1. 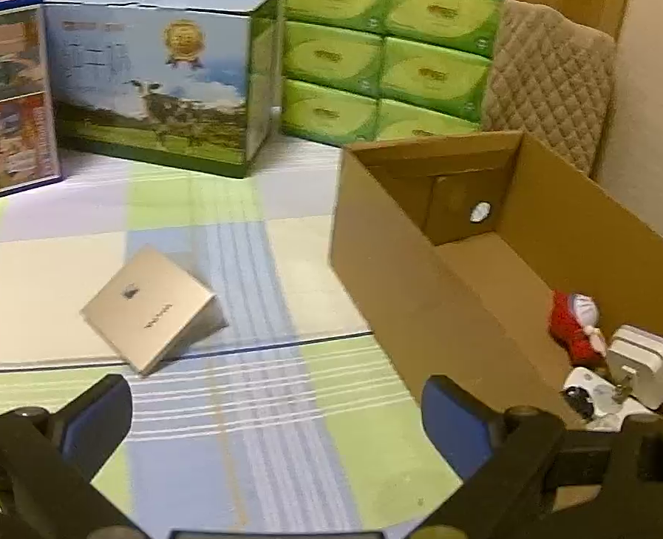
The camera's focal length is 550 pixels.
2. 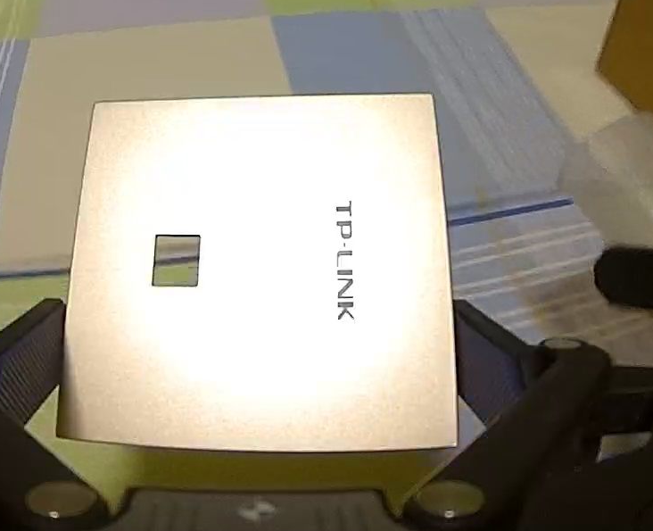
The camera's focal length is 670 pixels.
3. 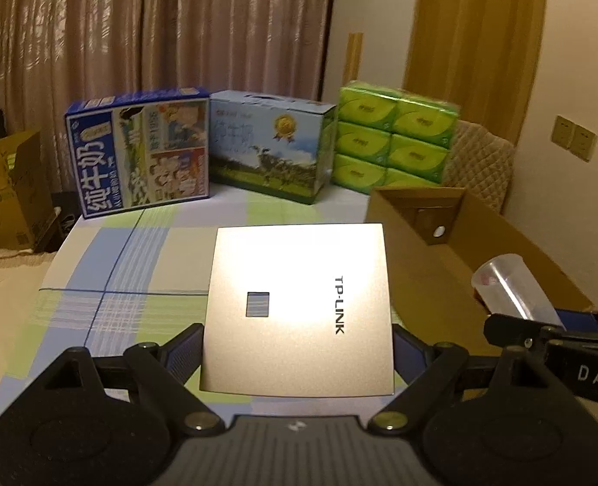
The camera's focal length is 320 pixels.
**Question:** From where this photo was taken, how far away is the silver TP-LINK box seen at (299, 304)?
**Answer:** 14.0 cm from the camera.

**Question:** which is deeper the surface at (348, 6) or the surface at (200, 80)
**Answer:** The surface at (200, 80) sits farther back.

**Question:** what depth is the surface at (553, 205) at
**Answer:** I'd say 77.3 cm.

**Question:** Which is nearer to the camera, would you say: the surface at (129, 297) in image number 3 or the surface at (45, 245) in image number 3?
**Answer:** Pretty sure it's the surface at (129, 297) in image number 3.

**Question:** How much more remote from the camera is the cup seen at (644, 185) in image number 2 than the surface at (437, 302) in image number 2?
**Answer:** About 5.1 cm.

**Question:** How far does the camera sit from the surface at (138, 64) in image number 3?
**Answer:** The surface at (138, 64) in image number 3 sits about 120.0 cm away.

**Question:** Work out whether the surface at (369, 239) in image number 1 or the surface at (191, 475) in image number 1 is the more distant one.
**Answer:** The surface at (369, 239) in image number 1 lies farther out.

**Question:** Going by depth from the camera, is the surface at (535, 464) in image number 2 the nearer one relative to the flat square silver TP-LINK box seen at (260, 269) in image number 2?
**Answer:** yep

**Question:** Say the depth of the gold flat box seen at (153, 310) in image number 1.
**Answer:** Maybe 42.2 cm.

